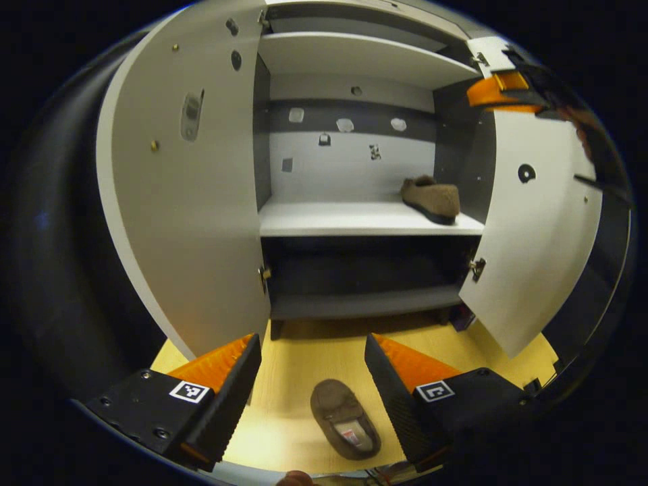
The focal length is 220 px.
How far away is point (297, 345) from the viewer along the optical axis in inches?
17.80

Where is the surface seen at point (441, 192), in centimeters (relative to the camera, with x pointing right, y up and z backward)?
(20.8, 10.1, -33.0)

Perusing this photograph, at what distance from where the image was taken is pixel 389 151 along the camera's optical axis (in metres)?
0.541

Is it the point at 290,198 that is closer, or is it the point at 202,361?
the point at 202,361

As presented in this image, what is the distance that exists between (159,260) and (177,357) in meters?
0.447

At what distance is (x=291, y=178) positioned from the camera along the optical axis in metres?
0.564

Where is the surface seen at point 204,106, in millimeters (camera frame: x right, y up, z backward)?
(-92, 123, -117)

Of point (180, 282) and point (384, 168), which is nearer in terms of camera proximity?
point (180, 282)

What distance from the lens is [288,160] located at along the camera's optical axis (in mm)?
540

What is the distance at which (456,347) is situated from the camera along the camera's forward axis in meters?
0.401

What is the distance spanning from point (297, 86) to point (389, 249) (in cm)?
61.5

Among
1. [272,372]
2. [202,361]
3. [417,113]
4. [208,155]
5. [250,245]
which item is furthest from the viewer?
[417,113]

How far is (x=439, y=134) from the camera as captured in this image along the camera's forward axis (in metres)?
0.498

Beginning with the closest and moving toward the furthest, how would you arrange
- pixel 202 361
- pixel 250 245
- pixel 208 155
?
pixel 202 361, pixel 208 155, pixel 250 245

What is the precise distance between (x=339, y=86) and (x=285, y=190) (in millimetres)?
384

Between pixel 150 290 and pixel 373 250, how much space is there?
0.613m

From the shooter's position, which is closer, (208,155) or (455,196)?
(208,155)

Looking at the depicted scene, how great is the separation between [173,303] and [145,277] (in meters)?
0.034

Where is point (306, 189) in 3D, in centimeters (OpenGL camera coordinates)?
(-4.7, 16.9, -57.9)

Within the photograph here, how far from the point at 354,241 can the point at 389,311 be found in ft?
0.933

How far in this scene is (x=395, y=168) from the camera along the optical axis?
0.563 m

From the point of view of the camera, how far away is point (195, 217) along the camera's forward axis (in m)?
0.138

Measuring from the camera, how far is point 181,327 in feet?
0.371
